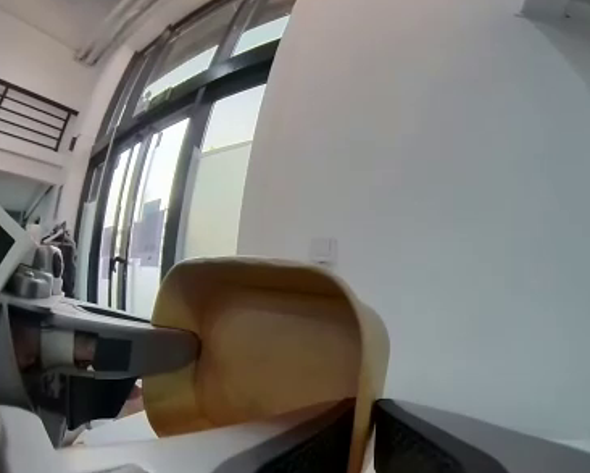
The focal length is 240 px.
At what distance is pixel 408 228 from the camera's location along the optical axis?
2.236 feet

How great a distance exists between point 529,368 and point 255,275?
780mm

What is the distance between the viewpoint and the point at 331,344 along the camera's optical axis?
12.6 cm

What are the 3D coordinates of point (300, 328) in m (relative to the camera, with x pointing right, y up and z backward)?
(0.002, -0.053, -0.138)

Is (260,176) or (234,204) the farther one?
(234,204)

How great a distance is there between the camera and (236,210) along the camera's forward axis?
1541mm

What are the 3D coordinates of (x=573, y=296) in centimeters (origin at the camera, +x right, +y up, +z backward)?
(76.0, -13.3, -37.9)

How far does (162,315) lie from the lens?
0.172 metres

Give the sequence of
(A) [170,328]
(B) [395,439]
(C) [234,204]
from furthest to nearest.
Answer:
1. (C) [234,204]
2. (A) [170,328]
3. (B) [395,439]

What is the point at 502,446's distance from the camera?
1.46 inches

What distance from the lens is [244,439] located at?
65 mm

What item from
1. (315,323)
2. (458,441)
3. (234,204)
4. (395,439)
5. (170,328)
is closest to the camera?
(458,441)

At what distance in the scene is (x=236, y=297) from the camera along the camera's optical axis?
0.555 feet

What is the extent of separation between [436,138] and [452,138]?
0.052 meters

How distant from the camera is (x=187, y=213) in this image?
1.788m

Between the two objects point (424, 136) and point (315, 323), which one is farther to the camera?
point (424, 136)

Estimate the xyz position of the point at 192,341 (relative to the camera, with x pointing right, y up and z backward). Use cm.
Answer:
(-7.7, -7.2, -17.0)

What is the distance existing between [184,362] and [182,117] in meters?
2.329

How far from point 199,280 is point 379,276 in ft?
2.027

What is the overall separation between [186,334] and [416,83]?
999 mm

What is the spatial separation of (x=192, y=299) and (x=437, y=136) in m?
0.821

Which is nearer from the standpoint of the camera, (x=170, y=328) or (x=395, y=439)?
(x=395, y=439)

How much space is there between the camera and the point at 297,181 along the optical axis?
917 millimetres
